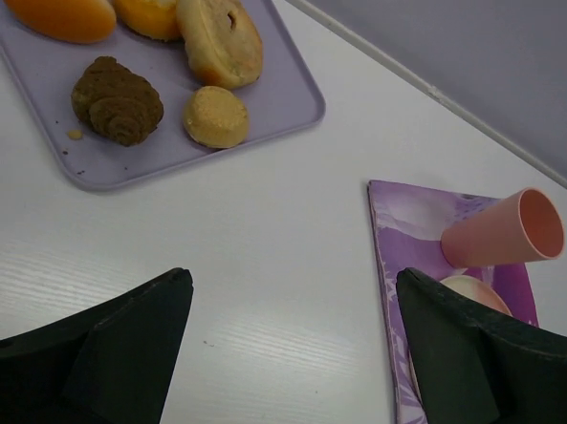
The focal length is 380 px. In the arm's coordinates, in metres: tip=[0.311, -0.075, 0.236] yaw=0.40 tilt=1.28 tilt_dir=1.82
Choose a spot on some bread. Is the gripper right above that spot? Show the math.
Bread: pixel (117, 100)
Where the gripper would land: (185, 329)
Error right in the picture ≈ -0.086 m
Error up in the picture ≈ 0.171 m
Picture right, in the arm's axes = (cos(yaw), sin(yaw)) = (cos(0.40), sin(0.40)) = (0.921, 0.389)
Picture up, in the arm's axes = (-sin(yaw), cos(yaw)) = (-0.389, 0.921)
Move = error right * picture right + error up * picture up = -0.086 * (0.921, 0.389) + 0.171 * (-0.389, 0.921) = (-0.146, 0.124) m
Target = tip + move = (0.311, -0.075) + (-0.146, 0.124) = (0.165, 0.049) m
Distance to move = sqrt((-0.146)^2 + 0.124^2) = 0.192 m
Lined up (within 0.02 m)? 0.192 >= 0.02, so no
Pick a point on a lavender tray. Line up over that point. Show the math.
Lavender tray: pixel (283, 95)
Where the gripper would land: (185, 329)
Error right in the picture ≈ 0.082 m
Error up in the picture ≈ 0.279 m
Picture right, in the arm's axes = (cos(yaw), sin(yaw)) = (cos(0.40), sin(0.40)) = (0.921, 0.389)
Picture up, in the arm's axes = (-sin(yaw), cos(yaw)) = (-0.389, 0.921)
Move = error right * picture right + error up * picture up = 0.082 * (0.921, 0.389) + 0.279 * (-0.389, 0.921) = (-0.033, 0.289) m
Target = tip + move = (0.311, -0.075) + (-0.033, 0.289) = (0.278, 0.214) m
Distance to move = sqrt((-0.033)^2 + 0.289^2) = 0.291 m
Already lined up (within 0.02 m)? 0.291 >= 0.02, so no
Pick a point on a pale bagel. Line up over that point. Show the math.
Pale bagel: pixel (220, 43)
Where the gripper would land: (185, 329)
Error right in the picture ≈ -0.010 m (measured in the arm's xy plane; from this camera angle, the point appears right of the landing spot)
Error up in the picture ≈ 0.264 m
Picture right, in the arm's axes = (cos(yaw), sin(yaw)) = (cos(0.40), sin(0.40)) = (0.921, 0.389)
Picture up, in the arm's axes = (-sin(yaw), cos(yaw)) = (-0.389, 0.921)
Move = error right * picture right + error up * picture up = -0.010 * (0.921, 0.389) + 0.264 * (-0.389, 0.921) = (-0.112, 0.239) m
Target = tip + move = (0.311, -0.075) + (-0.112, 0.239) = (0.199, 0.164) m
Distance to move = sqrt((-0.112)^2 + 0.239^2) = 0.264 m
Already lined up (within 0.02 m)? 0.264 >= 0.02, so no
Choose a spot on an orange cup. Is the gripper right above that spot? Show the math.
Orange cup: pixel (502, 229)
Where the gripper would land: (185, 329)
Error right in the picture ≈ 0.317 m
Error up in the picture ≈ 0.116 m
Picture right, in the arm's axes = (cos(yaw), sin(yaw)) = (cos(0.40), sin(0.40)) = (0.921, 0.389)
Picture up, in the arm's axes = (-sin(yaw), cos(yaw)) = (-0.389, 0.921)
Move = error right * picture right + error up * picture up = 0.317 * (0.921, 0.389) + 0.116 * (-0.389, 0.921) = (0.247, 0.230) m
Target = tip + move = (0.311, -0.075) + (0.247, 0.230) = (0.558, 0.155) m
Distance to move = sqrt(0.247^2 + 0.230^2) = 0.338 m
Lined up (within 0.02 m)? 0.338 >= 0.02, so no
